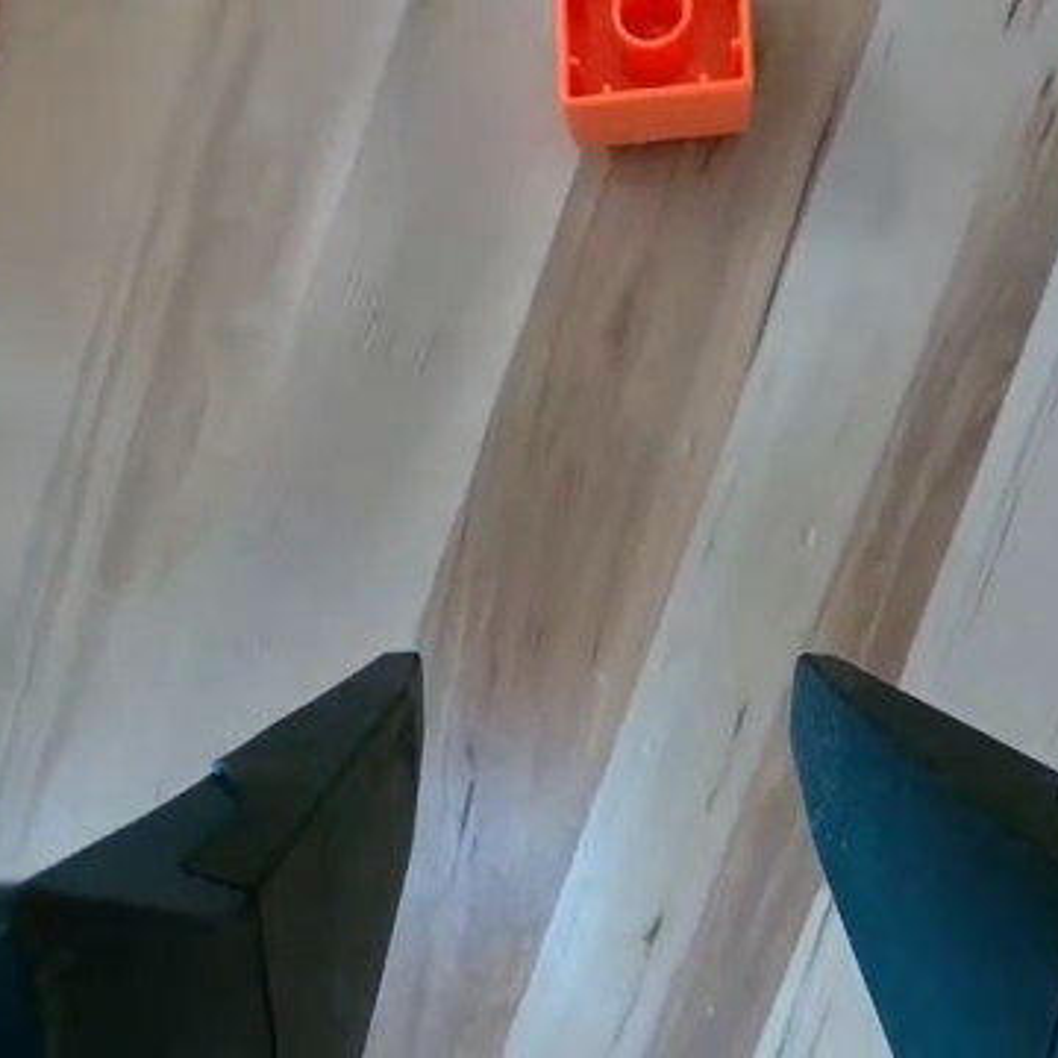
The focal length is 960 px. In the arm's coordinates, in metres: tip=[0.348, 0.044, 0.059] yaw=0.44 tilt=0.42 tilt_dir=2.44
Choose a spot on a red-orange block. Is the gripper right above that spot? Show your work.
Red-orange block: pixel (653, 69)
Going straight down, the gripper lands at: (661, 649)
Gap right in the image ≈ 0.000 m
Gap up in the image ≈ 0.102 m
Image right, in the arm's axes = (cos(yaw), sin(yaw)) = (cos(0.44), sin(0.44)) = (0.905, 0.426)
Image up, in the arm's axes = (-sin(yaw), cos(yaw)) = (-0.426, 0.905)
Move = gap right × image right + gap up × image up = 0.000 × (0.905, 0.426) + 0.102 × (-0.426, 0.905) = (-0.043, 0.092) m
New position = tip + move = (0.348, 0.044) + (-0.043, 0.092) = (0.305, 0.136) m
Distance to move = √((-0.043)² + 0.092²) = 0.102 m
Lined up (within 0.02 m)? 0.102 ≥ 0.02, so no
